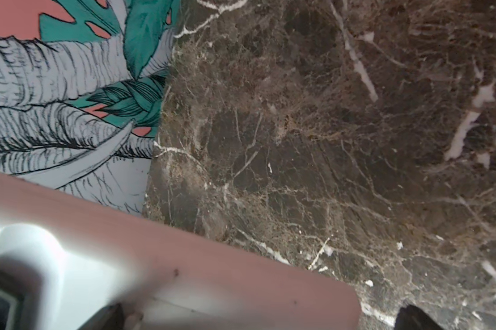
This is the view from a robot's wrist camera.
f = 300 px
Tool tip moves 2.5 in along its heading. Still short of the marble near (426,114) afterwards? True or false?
True
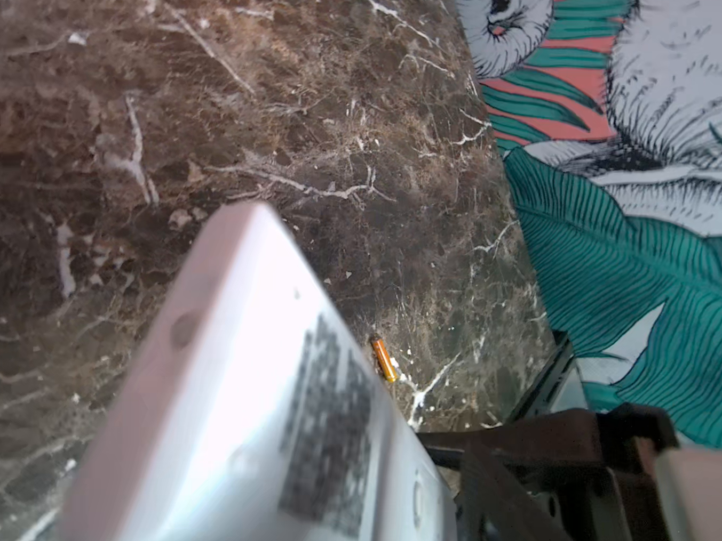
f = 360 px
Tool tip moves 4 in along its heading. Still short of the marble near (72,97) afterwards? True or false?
True
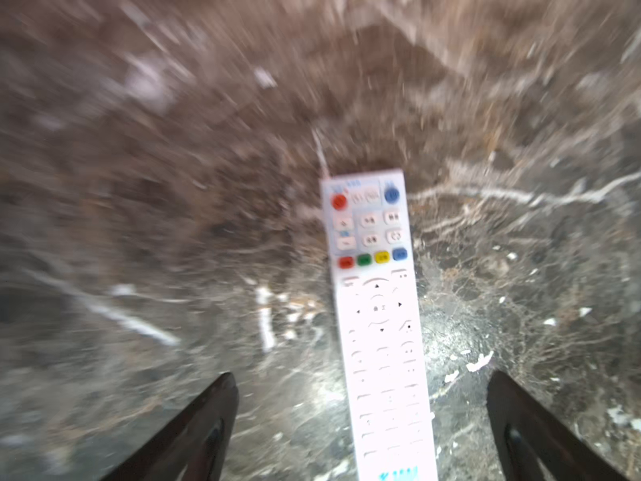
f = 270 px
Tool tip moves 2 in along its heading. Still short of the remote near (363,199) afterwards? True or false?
True
